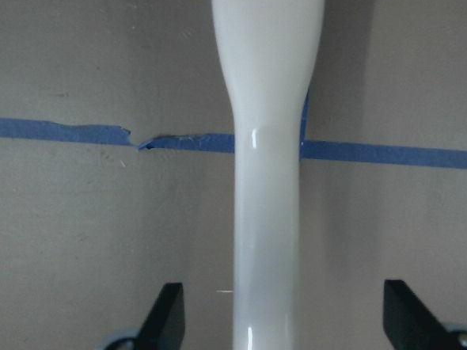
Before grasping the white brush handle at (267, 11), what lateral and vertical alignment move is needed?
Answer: Left: 0.8 centimetres, up: 11.0 centimetres.
